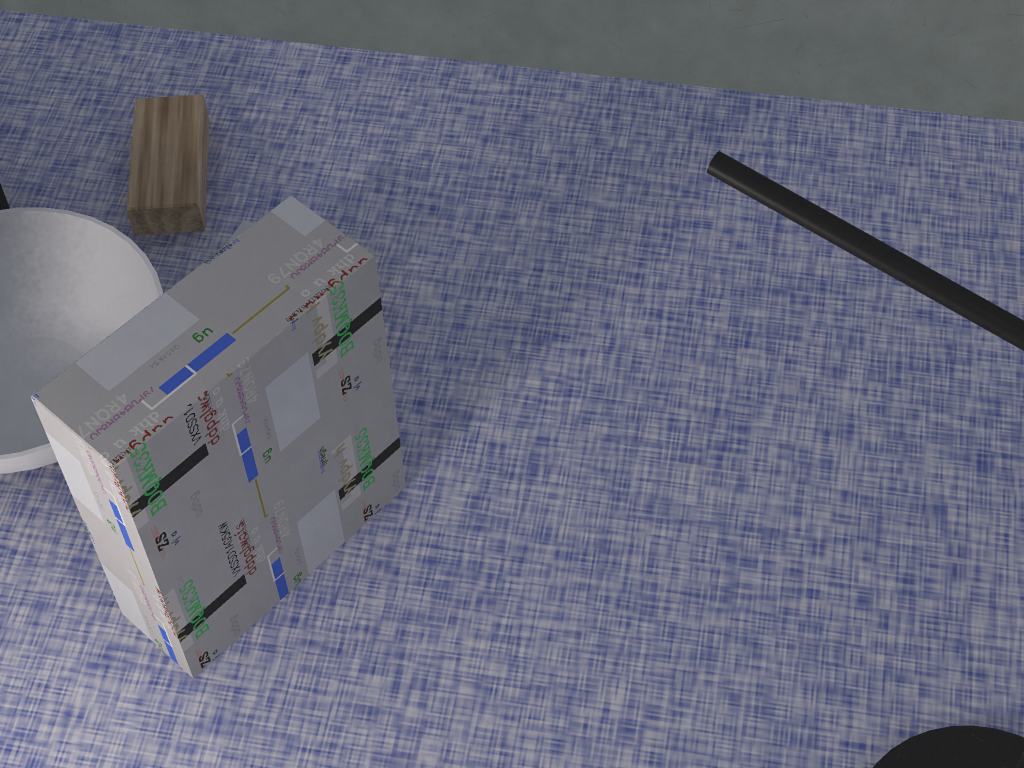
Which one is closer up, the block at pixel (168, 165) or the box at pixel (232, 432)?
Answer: the box
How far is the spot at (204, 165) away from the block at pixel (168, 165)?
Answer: approx. 2.9 centimetres
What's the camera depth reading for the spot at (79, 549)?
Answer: approx. 101.2 centimetres
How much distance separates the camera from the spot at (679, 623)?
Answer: approx. 97.5 centimetres
